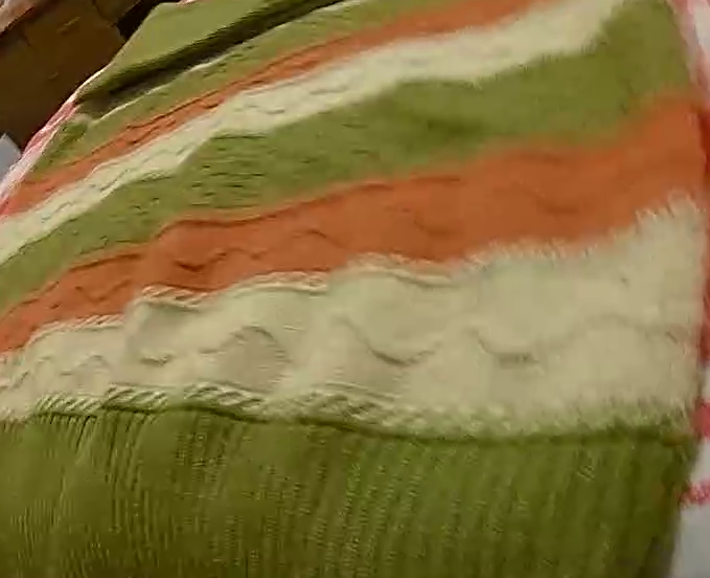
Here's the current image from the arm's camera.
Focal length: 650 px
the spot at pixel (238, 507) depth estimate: 132mm
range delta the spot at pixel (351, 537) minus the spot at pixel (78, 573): -44mm
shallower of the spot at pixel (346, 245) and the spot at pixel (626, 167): The spot at pixel (626, 167)
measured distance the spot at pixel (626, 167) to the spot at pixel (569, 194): 15mm
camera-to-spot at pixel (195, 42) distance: 405mm
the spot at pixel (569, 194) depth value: 145mm
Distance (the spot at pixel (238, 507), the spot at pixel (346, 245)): 74mm
